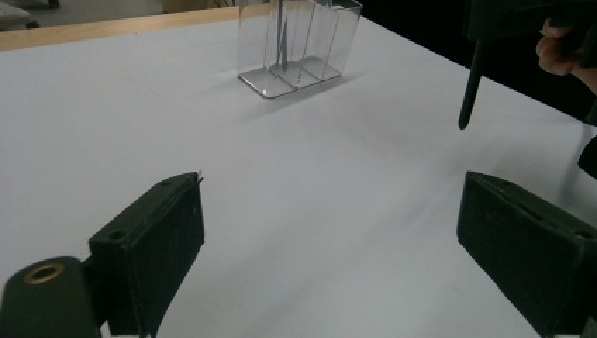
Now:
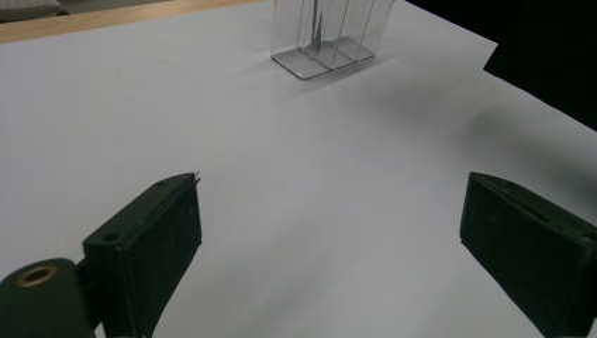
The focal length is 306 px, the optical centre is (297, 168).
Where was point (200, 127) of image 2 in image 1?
[160, 146]
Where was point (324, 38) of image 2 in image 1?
[291, 58]
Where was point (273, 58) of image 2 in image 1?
[240, 77]
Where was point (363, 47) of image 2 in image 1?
[330, 66]
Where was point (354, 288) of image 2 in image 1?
[313, 311]
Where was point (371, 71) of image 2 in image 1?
[337, 89]
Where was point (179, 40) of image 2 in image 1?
[144, 57]
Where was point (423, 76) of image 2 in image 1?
[388, 95]
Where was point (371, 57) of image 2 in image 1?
[337, 76]
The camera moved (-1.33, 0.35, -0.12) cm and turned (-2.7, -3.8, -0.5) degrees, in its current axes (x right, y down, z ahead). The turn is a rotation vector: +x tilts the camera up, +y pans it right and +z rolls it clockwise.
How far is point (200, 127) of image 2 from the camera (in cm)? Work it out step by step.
Match in image 1: (160, 146)
Lens distortion: small
With the camera's turn undone = (160, 146) rotated by (2.7, 3.8, 0.5) degrees = (183, 131)
Disparity in x = 183 - 200 = -17 px
Pixels from centre = 183 - 297 = -114 px
Depth = (focal length × move right - pixels from centre × move ahead) / disparity = (306 × (-1.33) - (-114) × (-0.12)) / (-17) = (-406.98 - 13.68) / (-17) = -420.66 / (-17) = 24.7 cm
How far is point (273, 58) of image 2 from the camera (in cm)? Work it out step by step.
Match in image 1: (240, 77)
Lens distortion: small
With the camera's turn undone = (240, 77) rotated by (2.7, 3.8, 0.5) degrees = (261, 62)
Disparity in x = 261 - 273 = -12 px
Pixels from centre = 261 - 297 = -36 px
Depth = (focal length × move right - pixels from centre × move ahead) / disparity = (306 × (-1.33) - (-36) × (-0.12)) / (-12) = (-406.98 - 4.32) / (-12) = -411.3 / (-12) = 34.3 cm
